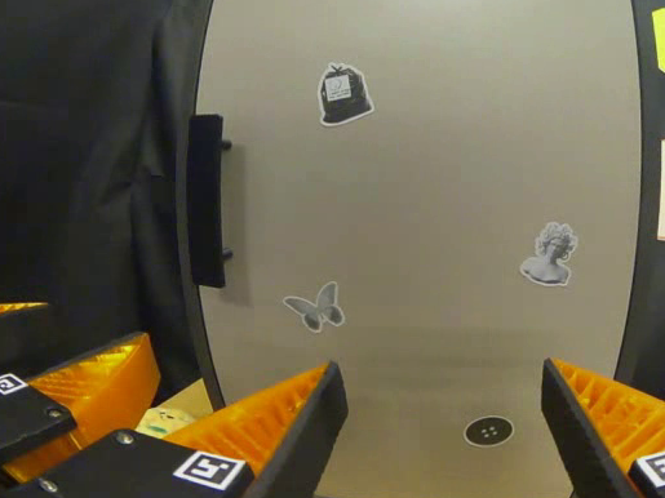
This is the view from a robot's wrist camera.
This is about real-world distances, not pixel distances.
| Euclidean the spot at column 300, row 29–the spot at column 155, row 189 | 32.1 inches |
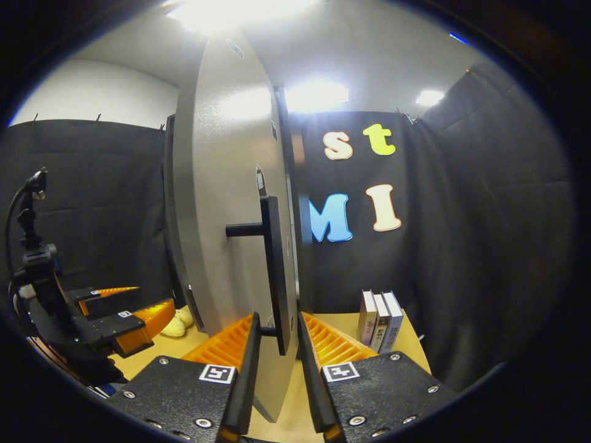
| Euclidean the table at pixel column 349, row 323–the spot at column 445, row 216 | 28.3 inches |
